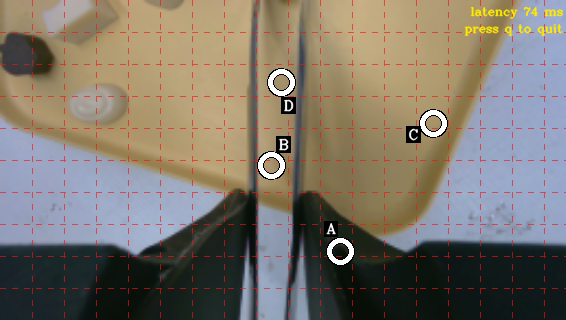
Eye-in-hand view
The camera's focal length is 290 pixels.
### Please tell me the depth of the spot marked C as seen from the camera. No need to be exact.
172 millimeters

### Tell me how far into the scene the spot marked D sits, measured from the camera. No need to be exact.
179 millimeters

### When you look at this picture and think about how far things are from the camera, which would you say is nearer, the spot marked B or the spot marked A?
The spot marked A

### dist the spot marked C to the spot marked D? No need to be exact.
95 millimeters

